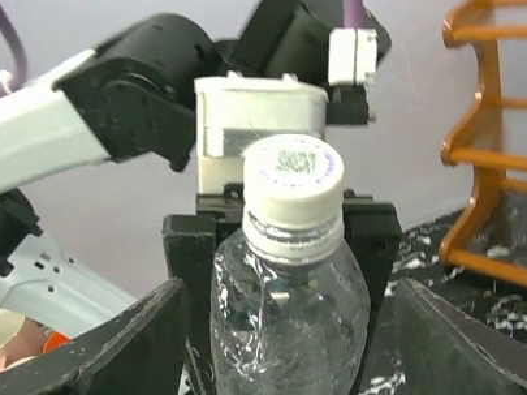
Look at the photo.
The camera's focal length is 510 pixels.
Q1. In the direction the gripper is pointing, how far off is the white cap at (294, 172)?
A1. Approx. 0.022 m.

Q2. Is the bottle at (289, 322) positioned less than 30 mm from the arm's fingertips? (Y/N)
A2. Y

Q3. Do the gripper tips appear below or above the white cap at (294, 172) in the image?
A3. Below.

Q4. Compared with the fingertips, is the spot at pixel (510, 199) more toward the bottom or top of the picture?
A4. Top.

